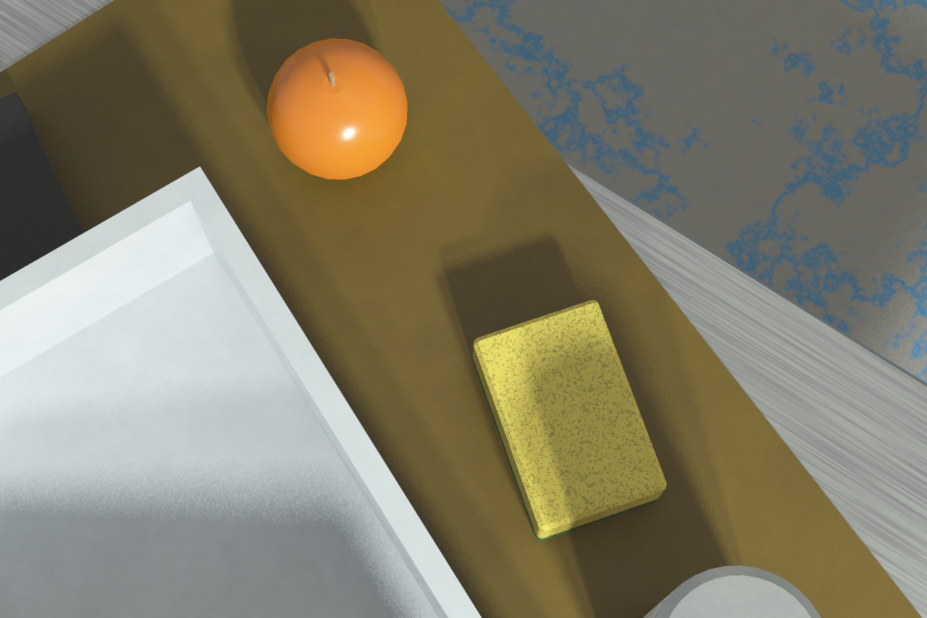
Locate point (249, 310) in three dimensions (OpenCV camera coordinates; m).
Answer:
(-0.095, 0.001, 0.769)

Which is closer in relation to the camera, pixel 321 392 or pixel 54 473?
pixel 321 392

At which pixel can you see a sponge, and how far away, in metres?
[568,420], 0.730 metres

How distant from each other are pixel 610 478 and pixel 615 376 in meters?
0.044

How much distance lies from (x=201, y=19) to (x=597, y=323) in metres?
0.240

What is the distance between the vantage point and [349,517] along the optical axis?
74.8 centimetres

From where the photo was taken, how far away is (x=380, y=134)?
2.464 ft

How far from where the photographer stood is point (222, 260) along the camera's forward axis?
736 millimetres

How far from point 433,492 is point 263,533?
7.5 centimetres

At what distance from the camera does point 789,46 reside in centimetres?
153.2

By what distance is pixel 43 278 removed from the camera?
2.298 ft

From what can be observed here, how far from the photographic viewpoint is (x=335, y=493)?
2.463 ft

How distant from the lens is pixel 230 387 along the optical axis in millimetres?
763

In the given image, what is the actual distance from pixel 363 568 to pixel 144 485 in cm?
10.2

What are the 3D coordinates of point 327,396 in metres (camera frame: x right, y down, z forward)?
(-0.054, 0.035, 0.688)

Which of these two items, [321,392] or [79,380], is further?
[79,380]

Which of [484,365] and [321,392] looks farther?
[484,365]

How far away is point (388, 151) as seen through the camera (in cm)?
76.3
